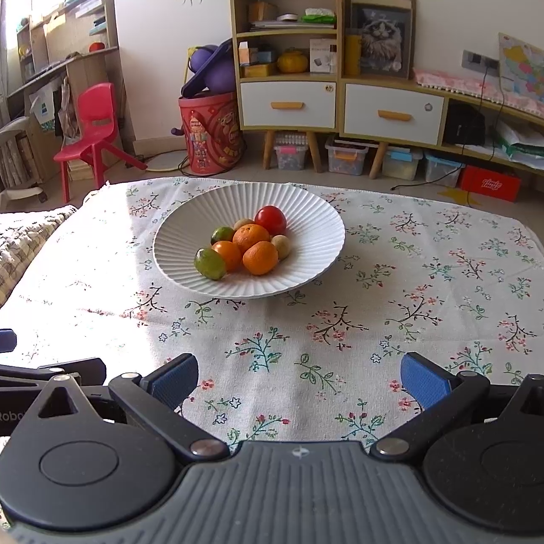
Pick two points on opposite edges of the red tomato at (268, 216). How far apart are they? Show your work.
Actual size ≈ 3.9 cm
Edges: (259, 210), (285, 229)
Size in pixels = sqrt((285 - 259)^2 + (229 - 210)^2) = 32 px
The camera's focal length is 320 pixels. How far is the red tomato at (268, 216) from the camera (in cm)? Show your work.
Depth = focal length * actual size / size in pixels = 320 * 3.9 / 32 = 39.0 cm
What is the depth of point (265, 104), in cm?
105.0
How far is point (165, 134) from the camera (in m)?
1.474
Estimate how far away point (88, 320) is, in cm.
29.0
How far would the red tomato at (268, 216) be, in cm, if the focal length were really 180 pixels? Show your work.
Depth = focal length * actual size / size in pixels = 180 * 3.9 / 32 = 21.9 cm
